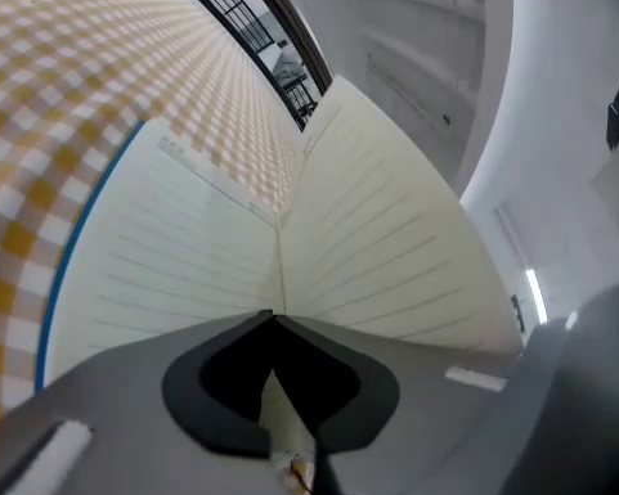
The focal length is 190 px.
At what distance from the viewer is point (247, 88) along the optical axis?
0.324 m

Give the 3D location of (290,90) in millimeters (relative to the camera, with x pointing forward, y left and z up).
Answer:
(5999, 529, 6006)

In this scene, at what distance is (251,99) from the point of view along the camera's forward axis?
1.051 feet

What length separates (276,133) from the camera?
15.47 inches

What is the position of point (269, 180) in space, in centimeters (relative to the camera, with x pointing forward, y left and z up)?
(27.3, 5.8, 10.0)

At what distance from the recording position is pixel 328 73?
74.0cm

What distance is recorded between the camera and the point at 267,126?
0.347 meters

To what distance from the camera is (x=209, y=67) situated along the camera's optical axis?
194mm

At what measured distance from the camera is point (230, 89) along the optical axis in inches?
9.56

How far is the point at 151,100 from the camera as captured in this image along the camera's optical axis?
0.313ft

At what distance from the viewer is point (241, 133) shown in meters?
0.235

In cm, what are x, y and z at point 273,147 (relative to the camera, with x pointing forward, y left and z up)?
(34.3, 6.6, 19.7)
